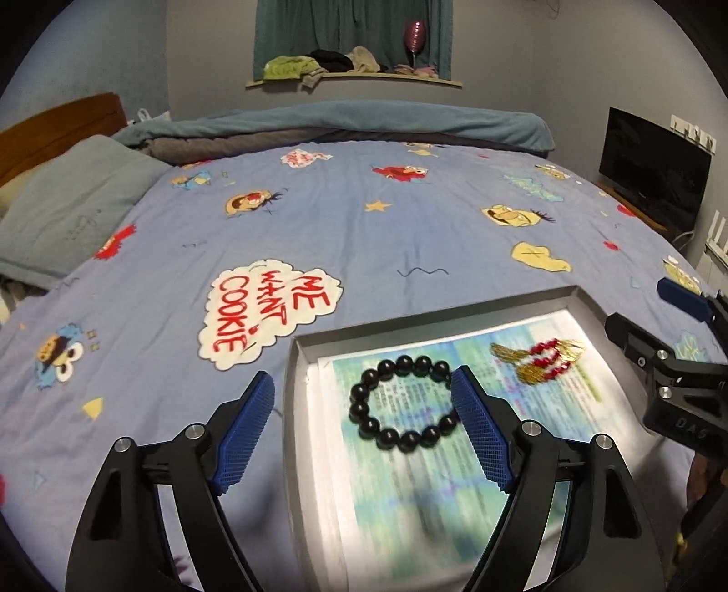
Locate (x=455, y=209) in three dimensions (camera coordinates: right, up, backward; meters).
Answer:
(0.159, 0.158, -0.451)

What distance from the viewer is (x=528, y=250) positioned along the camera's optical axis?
35.2 centimetres

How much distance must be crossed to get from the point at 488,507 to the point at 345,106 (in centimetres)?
110.6

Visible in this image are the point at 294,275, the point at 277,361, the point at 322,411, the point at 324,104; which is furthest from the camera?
the point at 324,104

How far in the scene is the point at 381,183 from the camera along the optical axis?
21.49 inches

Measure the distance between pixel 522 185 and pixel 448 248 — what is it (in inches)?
16.62

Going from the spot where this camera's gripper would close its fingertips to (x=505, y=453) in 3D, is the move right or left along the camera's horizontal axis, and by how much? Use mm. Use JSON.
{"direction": "right", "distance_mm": 41}

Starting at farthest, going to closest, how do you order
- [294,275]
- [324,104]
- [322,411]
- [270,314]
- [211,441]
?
[324,104] → [294,275] → [270,314] → [322,411] → [211,441]

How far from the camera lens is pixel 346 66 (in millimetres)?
1567

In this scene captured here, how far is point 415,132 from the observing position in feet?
2.874

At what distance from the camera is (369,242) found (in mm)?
369

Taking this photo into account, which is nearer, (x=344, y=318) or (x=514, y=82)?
(x=344, y=318)

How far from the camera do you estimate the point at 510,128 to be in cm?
85.7

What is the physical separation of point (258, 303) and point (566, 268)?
1.321 ft

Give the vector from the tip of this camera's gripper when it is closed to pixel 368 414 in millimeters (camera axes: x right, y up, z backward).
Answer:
(4, -47, -59)

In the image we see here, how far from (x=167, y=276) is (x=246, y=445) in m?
0.337

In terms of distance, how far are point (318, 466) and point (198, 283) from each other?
261mm

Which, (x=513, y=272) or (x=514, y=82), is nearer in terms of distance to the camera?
(x=513, y=272)

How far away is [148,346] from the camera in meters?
0.228

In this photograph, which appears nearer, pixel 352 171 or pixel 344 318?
pixel 344 318

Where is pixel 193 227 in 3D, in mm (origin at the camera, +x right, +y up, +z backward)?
(-302, 129, -419)

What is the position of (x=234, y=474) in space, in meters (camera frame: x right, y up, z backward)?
(-0.039, -0.053, -0.067)

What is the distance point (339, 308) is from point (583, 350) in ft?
0.837

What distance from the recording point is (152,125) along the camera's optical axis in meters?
0.715

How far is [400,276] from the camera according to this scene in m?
0.313

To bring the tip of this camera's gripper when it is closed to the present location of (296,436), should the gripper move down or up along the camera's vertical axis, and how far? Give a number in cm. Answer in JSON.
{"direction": "down", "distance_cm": 5.5}

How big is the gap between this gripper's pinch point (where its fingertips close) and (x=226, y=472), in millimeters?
80
